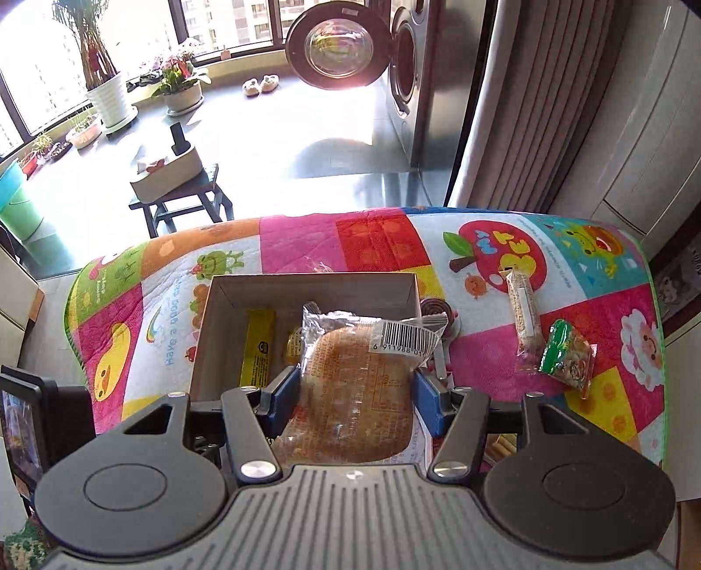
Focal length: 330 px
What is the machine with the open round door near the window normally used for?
Doing laundry
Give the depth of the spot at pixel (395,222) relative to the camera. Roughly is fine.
~429mm
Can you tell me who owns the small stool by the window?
I can't tell who owns the stool from what I see.
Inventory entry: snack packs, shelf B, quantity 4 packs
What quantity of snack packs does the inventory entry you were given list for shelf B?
4 packs
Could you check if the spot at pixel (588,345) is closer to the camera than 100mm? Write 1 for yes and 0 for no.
0
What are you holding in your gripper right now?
A bread in clear plastic packaging
